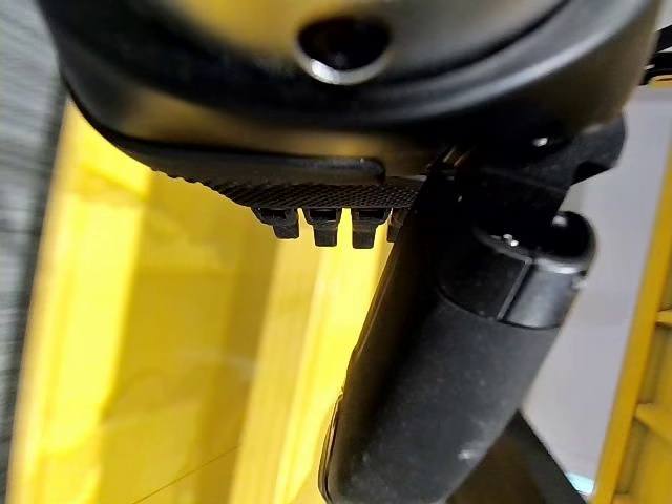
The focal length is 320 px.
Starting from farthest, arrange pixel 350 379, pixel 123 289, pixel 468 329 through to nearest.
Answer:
pixel 123 289 > pixel 350 379 > pixel 468 329

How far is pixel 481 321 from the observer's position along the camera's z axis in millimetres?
64

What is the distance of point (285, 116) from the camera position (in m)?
0.051

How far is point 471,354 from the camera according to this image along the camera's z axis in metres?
0.067

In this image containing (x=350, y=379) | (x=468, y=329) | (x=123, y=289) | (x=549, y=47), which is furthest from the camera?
(x=123, y=289)

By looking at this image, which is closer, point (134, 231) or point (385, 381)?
point (385, 381)

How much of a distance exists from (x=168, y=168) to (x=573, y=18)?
0.226 ft

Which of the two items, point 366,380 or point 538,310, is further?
point 366,380

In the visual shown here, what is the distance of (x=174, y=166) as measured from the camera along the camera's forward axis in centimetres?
6.1

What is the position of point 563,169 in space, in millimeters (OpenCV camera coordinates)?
(40, -18, 61)

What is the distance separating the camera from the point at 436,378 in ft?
0.235

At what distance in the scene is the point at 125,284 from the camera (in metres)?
0.494

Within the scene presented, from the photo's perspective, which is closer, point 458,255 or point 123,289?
point 458,255

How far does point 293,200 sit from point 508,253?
0.207 ft

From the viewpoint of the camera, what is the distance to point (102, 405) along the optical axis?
0.487 m

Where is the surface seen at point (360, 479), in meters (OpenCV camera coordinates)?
(0.003, 0.058, 0.086)

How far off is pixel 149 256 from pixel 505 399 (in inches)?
22.86

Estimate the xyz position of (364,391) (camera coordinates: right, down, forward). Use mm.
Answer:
(4, 33, 84)

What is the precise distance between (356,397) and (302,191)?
58 millimetres

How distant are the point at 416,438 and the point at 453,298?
39 mm

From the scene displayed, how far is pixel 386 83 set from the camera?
49 millimetres

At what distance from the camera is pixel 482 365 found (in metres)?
0.068
